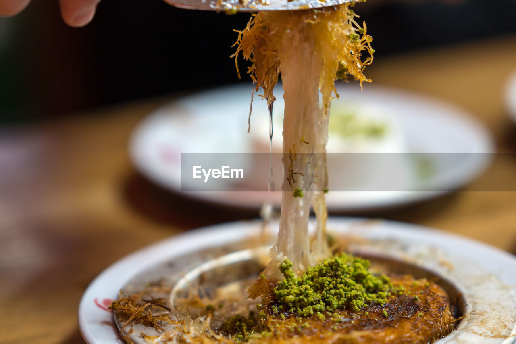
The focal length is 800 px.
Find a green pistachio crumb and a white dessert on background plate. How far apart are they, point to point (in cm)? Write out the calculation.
Green pistachio crumb: pixel (331, 286), depth ≈ 26.6 cm
White dessert on background plate: pixel (348, 145), depth ≈ 42.8 cm
Gap in the image plane ≈ 5.7 cm
Depth gap = 42.8 - 26.6 = 16.2 cm
Distance = √(gap in the image plane² + depth gap²) = √(5.7² + 16.2²) = 17.2 cm
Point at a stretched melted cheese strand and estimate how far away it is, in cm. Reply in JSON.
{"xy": [305, 111], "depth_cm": 26.9}
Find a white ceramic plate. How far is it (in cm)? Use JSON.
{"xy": [232, 135], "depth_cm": 49.0}
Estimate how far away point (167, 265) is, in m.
0.299
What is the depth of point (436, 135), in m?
0.478
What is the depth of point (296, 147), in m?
0.272
